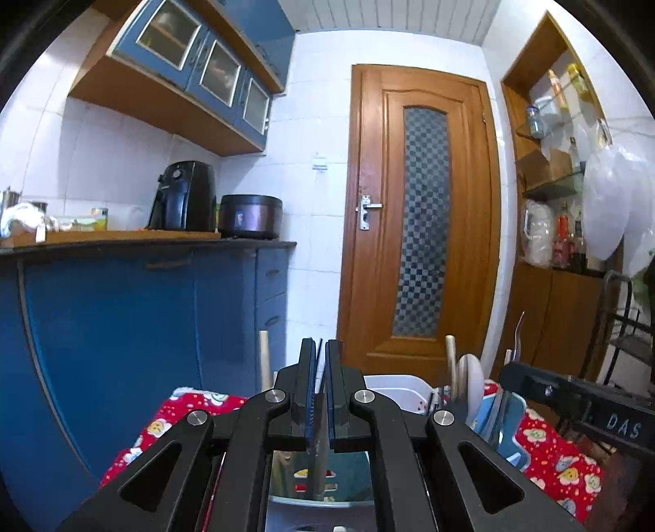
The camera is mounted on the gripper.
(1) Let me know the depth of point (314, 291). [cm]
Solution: 137.6
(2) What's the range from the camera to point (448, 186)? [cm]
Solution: 114.6
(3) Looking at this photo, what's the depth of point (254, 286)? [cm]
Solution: 98.9
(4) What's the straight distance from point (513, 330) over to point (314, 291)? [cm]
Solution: 106.2
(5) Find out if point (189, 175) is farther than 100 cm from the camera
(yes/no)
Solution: no
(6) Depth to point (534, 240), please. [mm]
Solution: 846
